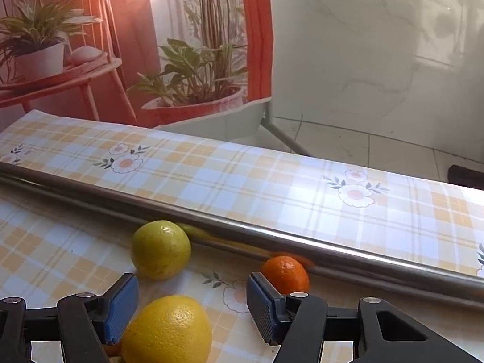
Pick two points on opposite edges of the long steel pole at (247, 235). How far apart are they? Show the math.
True size ≈ 2.6 cm
Edges: (243, 255), (250, 224)
Apparent size = √((250 − 243)² + (255 − 224)²) = 32 px
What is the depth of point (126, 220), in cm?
31.6
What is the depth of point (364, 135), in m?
1.23
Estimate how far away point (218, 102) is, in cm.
105.7
